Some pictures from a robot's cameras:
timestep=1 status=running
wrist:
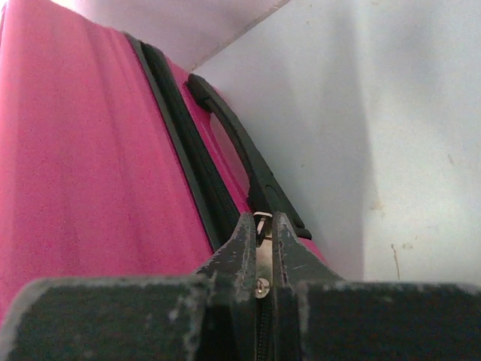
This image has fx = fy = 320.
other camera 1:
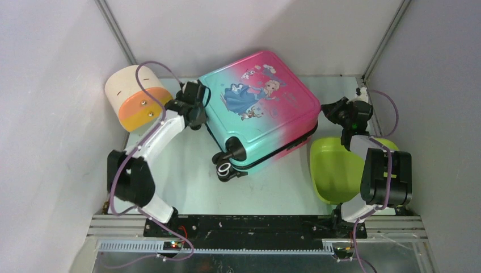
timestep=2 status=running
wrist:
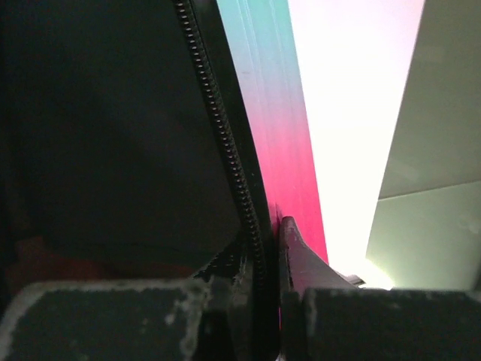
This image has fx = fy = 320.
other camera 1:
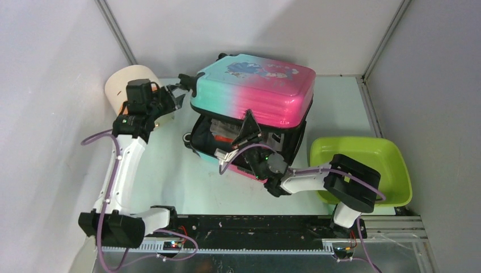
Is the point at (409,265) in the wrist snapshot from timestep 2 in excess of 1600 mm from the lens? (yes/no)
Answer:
No.
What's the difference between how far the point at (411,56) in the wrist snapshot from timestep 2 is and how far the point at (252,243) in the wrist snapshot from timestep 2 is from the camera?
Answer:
About 649 mm.
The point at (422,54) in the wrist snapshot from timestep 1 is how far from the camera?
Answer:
About 250 mm.
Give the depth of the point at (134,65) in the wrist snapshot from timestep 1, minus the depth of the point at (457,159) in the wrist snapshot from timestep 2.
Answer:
-743 mm.
